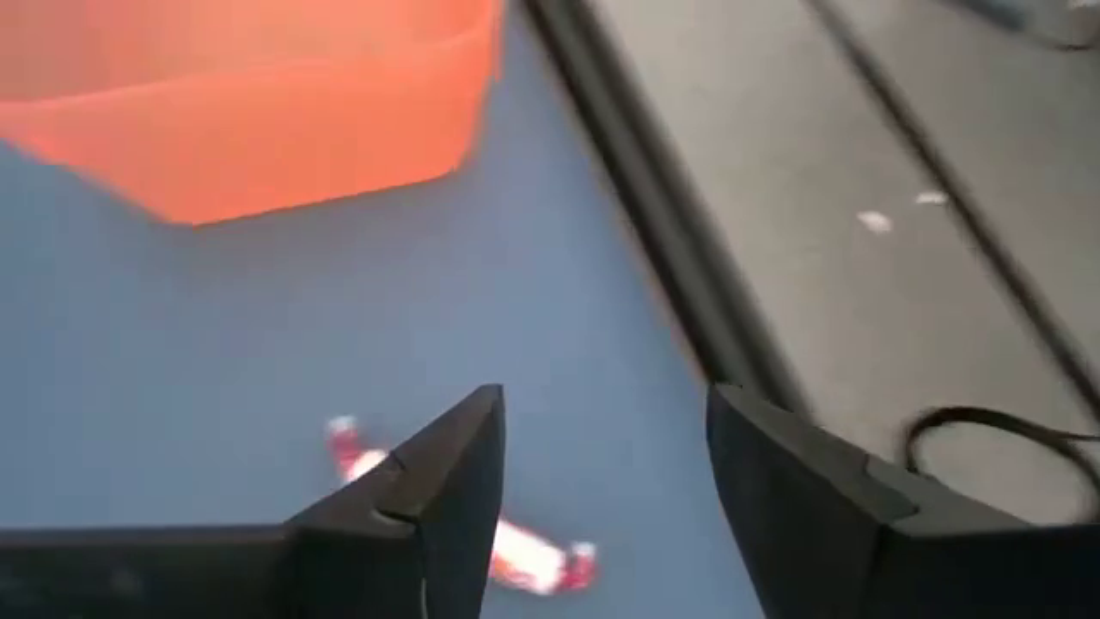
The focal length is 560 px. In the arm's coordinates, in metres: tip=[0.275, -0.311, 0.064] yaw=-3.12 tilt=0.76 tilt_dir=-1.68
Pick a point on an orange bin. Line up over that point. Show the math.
Orange bin: pixel (238, 109)
Spot straight below the gripper: (560, 457)
Offset right in the image ≈ -0.085 m
Offset up in the image ≈ 0.069 m
Image right, in the arm's axes = (cos(yaw), sin(yaw)) = (cos(-3.12), sin(-3.12)) = (-1.000, -0.022)
Image up, in the arm's axes = (-sin(yaw), cos(yaw)) = (0.022, -1.000)
Move = offset right × image right + offset up × image up = -0.085 × (-1.000, -0.022) + 0.069 × (0.022, -1.000) = (0.087, -0.067) m
Target = tip + move = (0.275, -0.311) + (0.087, -0.067) = (0.362, -0.378) m
Distance to move = √(0.087² + (-0.067)²) = 0.110 m
Lined up to begin with (within 0.02 m)? 0.110 ≥ 0.02, so no
